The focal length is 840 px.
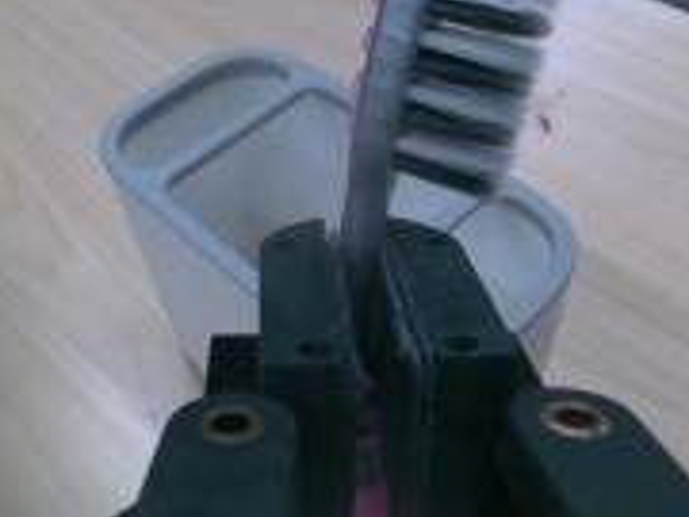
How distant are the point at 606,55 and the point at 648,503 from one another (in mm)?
434

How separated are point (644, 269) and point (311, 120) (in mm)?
164

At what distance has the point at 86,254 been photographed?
15.23 inches

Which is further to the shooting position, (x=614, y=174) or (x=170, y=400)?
(x=614, y=174)

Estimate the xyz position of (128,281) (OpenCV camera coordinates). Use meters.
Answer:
(-0.099, 0.010, 0.374)

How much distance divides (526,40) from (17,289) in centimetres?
33.7

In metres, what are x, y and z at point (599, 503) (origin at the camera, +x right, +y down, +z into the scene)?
(0.018, 0.018, 0.062)

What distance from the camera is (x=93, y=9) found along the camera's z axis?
0.528 m

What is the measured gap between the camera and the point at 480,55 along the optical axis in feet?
0.287

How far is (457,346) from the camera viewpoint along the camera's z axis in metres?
0.081

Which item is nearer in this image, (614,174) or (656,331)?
(656,331)

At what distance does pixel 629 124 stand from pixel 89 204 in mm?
272

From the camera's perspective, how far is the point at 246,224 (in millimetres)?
346

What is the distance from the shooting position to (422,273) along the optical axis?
0.306ft

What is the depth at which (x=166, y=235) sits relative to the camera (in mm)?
253

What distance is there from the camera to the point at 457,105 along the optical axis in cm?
8.9

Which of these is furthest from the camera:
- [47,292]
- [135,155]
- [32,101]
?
[32,101]

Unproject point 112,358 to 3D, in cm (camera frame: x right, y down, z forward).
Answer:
(-9.9, 4.2, 34.8)

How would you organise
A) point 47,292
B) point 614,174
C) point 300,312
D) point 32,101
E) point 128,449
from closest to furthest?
point 300,312 < point 128,449 < point 47,292 < point 614,174 < point 32,101

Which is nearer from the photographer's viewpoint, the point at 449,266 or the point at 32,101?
the point at 449,266

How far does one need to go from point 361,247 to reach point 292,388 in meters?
0.024

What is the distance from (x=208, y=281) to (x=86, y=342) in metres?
0.131

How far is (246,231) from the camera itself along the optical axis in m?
0.351
